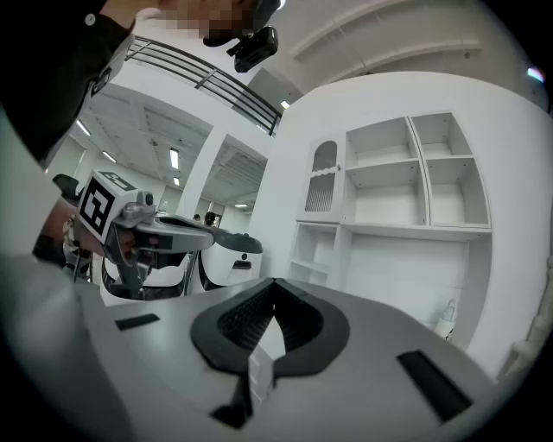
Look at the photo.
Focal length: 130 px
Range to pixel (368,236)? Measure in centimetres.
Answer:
70.5 cm
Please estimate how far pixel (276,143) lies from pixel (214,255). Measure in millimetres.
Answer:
1923 mm
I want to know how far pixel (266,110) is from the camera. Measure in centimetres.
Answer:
221.4 cm
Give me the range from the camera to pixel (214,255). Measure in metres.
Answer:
0.905 m
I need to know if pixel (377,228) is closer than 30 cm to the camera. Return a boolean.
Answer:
false
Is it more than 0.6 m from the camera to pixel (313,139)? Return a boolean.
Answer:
true
